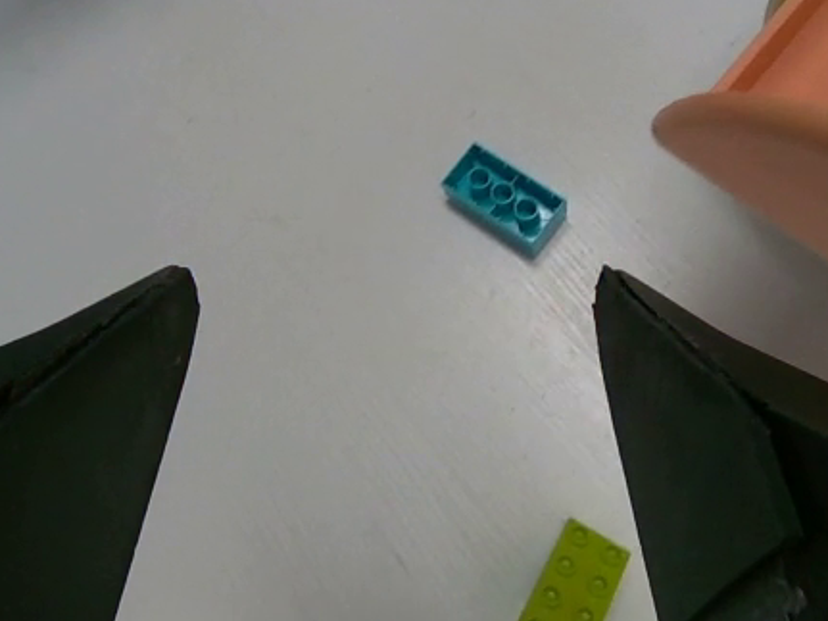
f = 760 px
If the photo were a map with north at the top, would the cyan lego seen at (506, 200) be north of the lime brick seen at (569, 604)? Format: JSON
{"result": "yes"}

Which of the lime brick seen at (569, 604) or the cyan lego seen at (506, 200) survives longer if the picture is cropped upward from its bottom? Format: JSON
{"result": "the cyan lego"}

